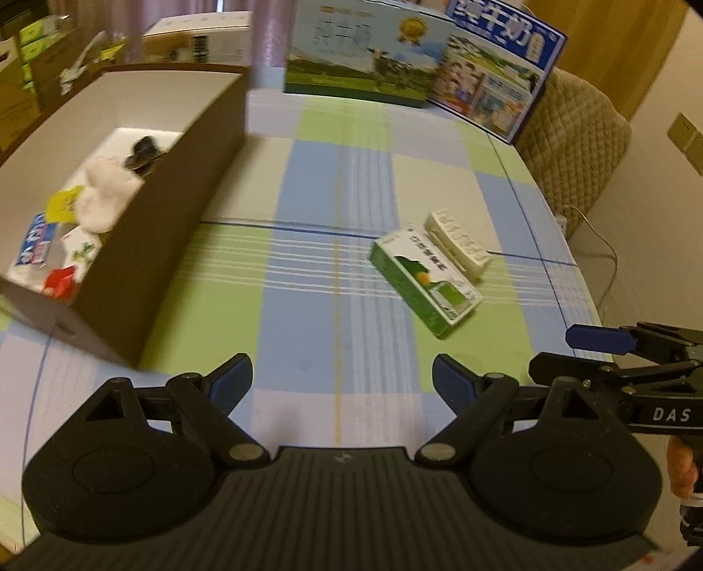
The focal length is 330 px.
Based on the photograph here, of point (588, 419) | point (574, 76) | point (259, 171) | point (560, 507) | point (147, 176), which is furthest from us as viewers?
point (574, 76)

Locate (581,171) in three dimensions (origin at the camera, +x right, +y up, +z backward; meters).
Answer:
(0.658, 0.298, -0.693)

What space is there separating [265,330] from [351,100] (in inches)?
17.74

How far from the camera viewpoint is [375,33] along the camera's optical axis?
42.0 centimetres

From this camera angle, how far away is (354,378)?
0.265 m

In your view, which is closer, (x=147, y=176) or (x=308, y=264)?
(x=147, y=176)

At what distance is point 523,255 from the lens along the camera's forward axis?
393mm

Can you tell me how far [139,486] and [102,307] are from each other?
0.171m

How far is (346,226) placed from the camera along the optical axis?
0.357 m

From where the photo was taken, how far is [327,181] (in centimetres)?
39.3

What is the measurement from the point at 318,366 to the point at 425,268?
13.6 cm

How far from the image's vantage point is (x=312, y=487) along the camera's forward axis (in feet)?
0.166

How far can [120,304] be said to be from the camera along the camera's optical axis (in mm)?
191

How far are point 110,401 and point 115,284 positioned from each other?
0.141 meters

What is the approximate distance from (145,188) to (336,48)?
420 millimetres

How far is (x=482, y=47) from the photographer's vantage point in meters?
0.449

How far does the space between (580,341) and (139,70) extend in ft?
1.867

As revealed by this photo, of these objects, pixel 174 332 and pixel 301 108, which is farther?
pixel 301 108

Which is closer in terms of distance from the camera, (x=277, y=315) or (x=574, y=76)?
(x=277, y=315)

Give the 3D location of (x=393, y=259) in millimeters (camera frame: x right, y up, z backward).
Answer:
(47, 18, -307)

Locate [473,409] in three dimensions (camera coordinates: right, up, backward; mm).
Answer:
(33, -33, -74)

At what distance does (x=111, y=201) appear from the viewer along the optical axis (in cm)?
24.6

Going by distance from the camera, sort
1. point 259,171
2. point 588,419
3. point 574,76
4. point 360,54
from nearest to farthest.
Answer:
point 588,419, point 259,171, point 360,54, point 574,76
